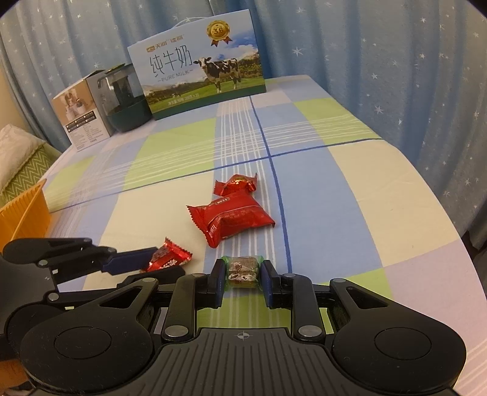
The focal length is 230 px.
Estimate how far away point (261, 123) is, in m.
0.348
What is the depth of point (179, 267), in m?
0.178
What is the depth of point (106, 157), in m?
0.411
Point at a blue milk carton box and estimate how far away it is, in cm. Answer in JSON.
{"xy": [201, 76], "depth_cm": 42.6}
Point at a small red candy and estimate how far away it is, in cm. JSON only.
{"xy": [236, 185], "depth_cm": 22.9}
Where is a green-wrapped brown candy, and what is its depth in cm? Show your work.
Location: (243, 271)
Endpoints: (242, 256), (242, 288)
Size in pixels = 288 - 256 = 32 px
Physical size ~ 1.9 cm
Distance = focal length * physical size / size in pixels = 230 * 1.9 / 32 = 13.7 cm
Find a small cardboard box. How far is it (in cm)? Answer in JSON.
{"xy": [82, 119], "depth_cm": 45.4}
